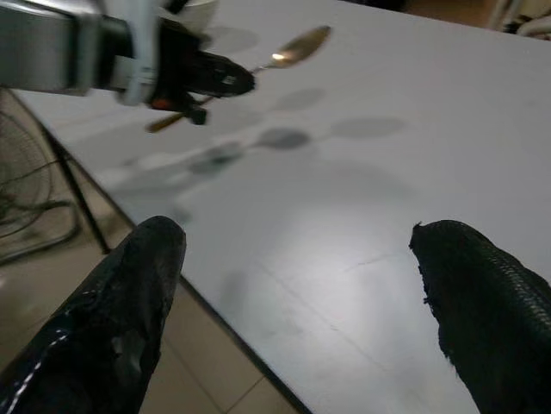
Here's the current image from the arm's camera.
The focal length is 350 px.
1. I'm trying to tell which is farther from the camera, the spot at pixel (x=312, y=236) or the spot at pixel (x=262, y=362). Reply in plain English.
The spot at pixel (x=312, y=236) sits farther back.
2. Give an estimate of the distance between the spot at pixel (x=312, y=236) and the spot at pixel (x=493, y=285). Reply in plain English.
approx 17.8 centimeters
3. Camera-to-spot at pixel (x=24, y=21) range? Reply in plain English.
Depth: 18.9 centimeters.
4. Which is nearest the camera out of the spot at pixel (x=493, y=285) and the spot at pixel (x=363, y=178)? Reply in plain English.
The closer one is the spot at pixel (x=493, y=285).
